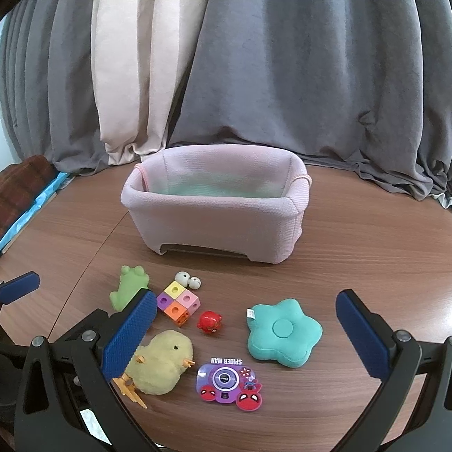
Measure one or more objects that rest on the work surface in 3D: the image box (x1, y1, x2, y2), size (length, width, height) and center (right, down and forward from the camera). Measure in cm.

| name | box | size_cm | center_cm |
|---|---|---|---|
| small red toy | [197, 311, 222, 334] | [2.0, 2.0, 3.2] | [-1.7, 10.4, 20.6] |
| colorful toy block | [164, 301, 190, 327] | [2.1, 2.0, 1.9] | [-5.6, 10.0, 22.4] |
| colorful toy block | [176, 289, 200, 315] | [2.1, 1.8, 1.9] | [-4.3, 9.0, 23.5] |

